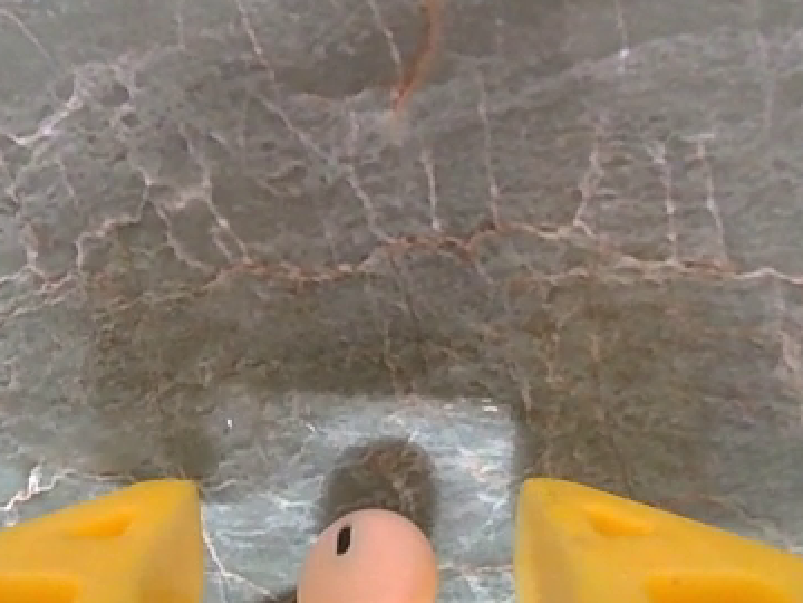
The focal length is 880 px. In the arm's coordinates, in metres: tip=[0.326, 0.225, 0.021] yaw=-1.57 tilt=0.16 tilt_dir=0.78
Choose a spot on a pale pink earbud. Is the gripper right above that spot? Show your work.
Pale pink earbud: at (369, 586)
Spot straight below the gripper: (359, 511)
Offset right in the picture ≈ 0.002 m
Offset up in the picture ≈ -0.005 m
Picture right, in the arm's axes = (cos(yaw), sin(yaw)) = (cos(-1.57), sin(-1.57)) = (0.001, -1.000)
Picture up, in the arm's axes = (-sin(yaw), cos(yaw)) = (1.000, 0.001)
Move = offset right × picture right + offset up × picture up = 0.002 × (0.001, -1.000) + (-0.005) × (1.000, 0.001) = (-0.005, -0.002) m
Target = tip + move = (0.326, 0.225) + (-0.005, -0.002) = (0.321, 0.223) m
Length of the move = √((-0.005)² + (-0.002)²) = 0.005 m
Lined up (within 0.02 m)? 0.005 < 0.02, so yes
